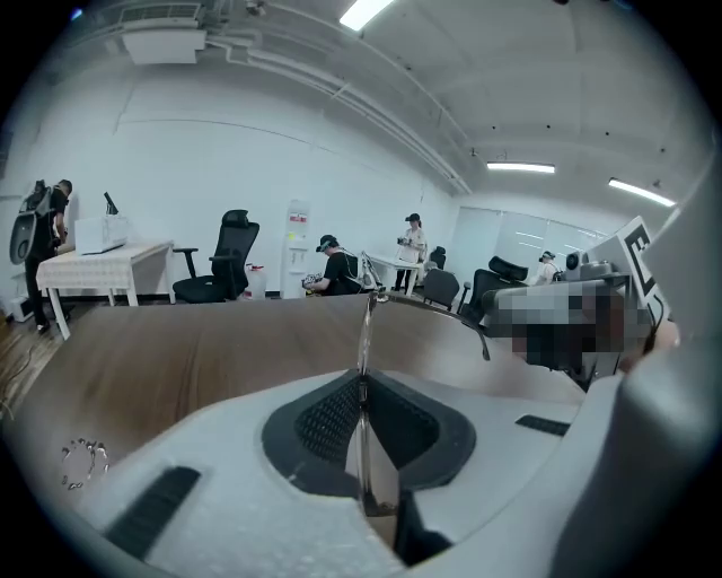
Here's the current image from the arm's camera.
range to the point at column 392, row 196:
2.8 m
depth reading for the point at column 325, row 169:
2.0 m
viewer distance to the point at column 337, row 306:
0.6 m
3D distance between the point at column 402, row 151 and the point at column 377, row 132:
0.6 m
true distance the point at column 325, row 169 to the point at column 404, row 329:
2.4 m
